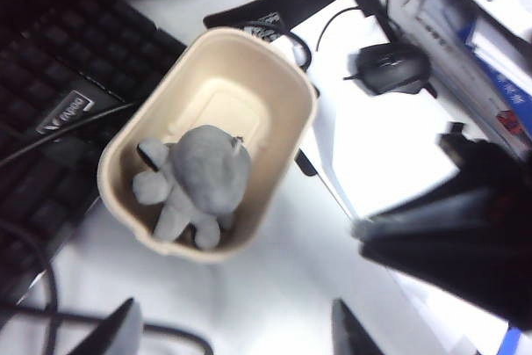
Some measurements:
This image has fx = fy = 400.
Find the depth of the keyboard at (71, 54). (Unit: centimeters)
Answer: 30.2 cm
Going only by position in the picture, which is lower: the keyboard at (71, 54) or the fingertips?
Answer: The fingertips
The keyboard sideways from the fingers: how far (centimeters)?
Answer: Left: 14.5 cm
